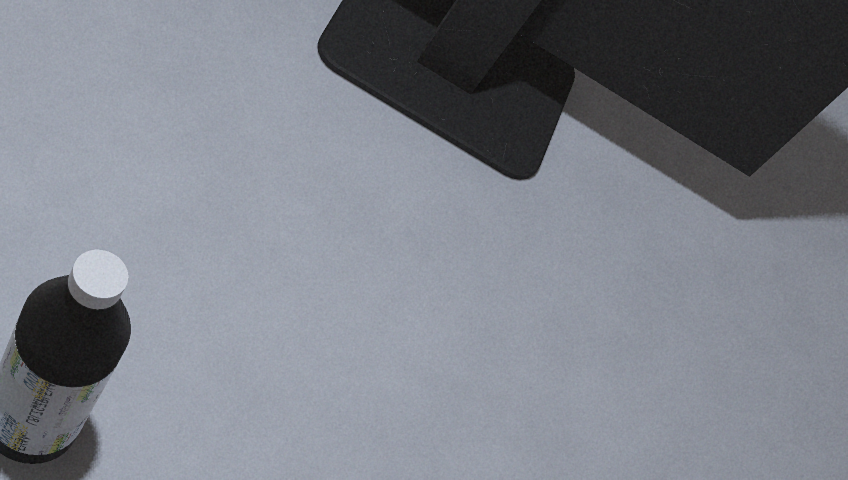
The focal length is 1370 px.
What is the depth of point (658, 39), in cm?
112.3
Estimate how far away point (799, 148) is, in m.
1.37
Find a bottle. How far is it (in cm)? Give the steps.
Pixel: (62, 357)
Edge pixels: (13, 330), (107, 381)
Apparent size = √((107 − 13)² + (381 − 330)²) = 107 px
True size ≈ 6.1 cm
Distance from the camera = focal length × true size / apparent size = 1370 × 6.1 / 107 = 78.1 cm
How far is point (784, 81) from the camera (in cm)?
111.2
